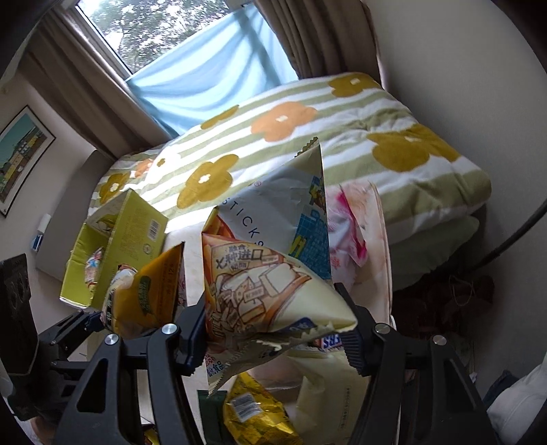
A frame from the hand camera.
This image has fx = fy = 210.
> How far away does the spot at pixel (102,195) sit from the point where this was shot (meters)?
The spot at pixel (102,195) sits about 1.083 meters away.
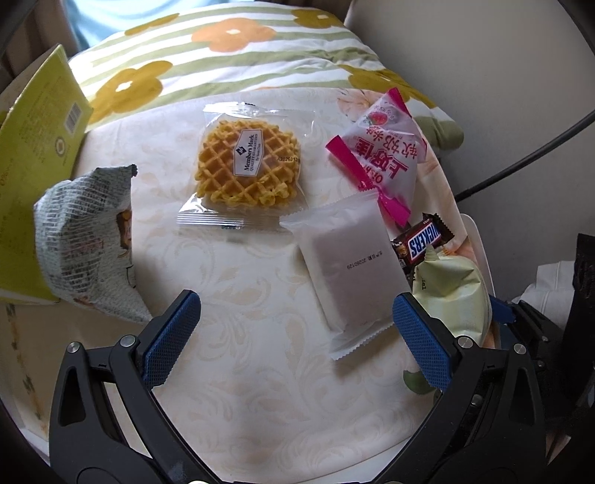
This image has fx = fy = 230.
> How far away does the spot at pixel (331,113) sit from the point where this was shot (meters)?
The spot at pixel (331,113) sits about 0.233 meters away.
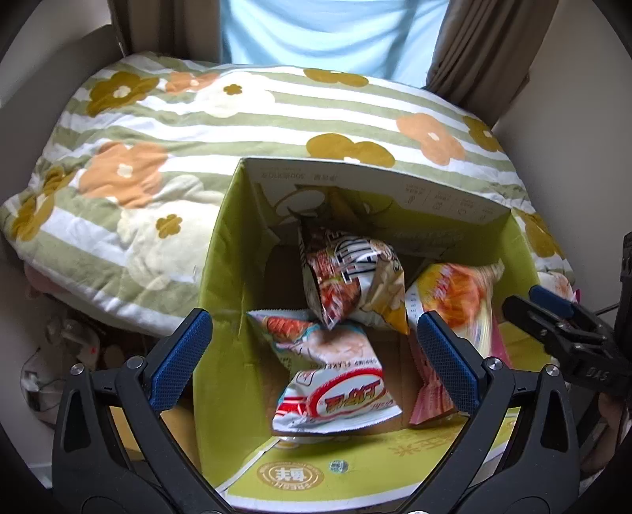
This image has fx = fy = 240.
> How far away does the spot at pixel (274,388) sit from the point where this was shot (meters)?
The spot at pixel (274,388) sits about 0.206 meters away.
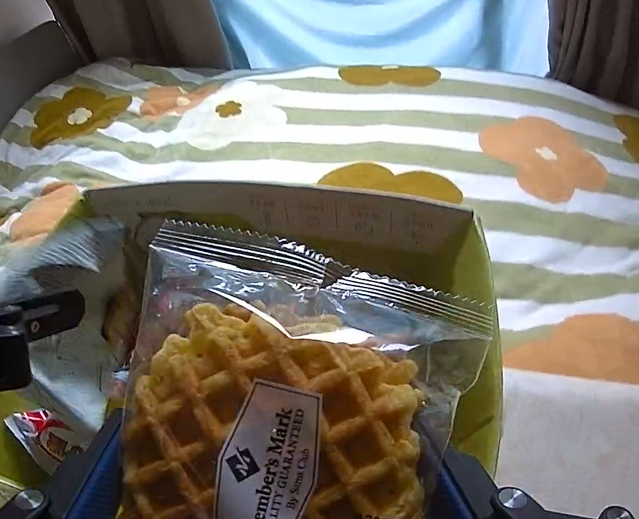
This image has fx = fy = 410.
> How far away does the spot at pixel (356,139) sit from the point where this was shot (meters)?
The spot at pixel (356,139) sits about 0.834 meters away.
